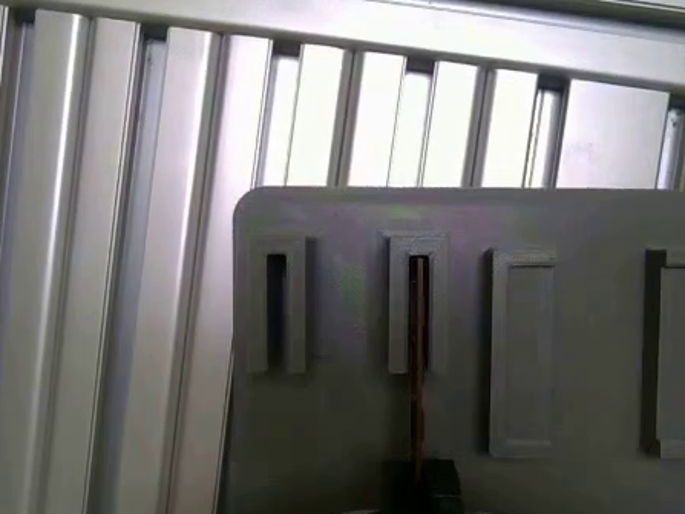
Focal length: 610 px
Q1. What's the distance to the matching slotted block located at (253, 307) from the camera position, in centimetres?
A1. 17

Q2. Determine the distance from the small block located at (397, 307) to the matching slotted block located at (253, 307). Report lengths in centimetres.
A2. 4

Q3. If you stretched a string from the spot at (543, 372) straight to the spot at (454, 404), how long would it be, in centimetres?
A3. 3

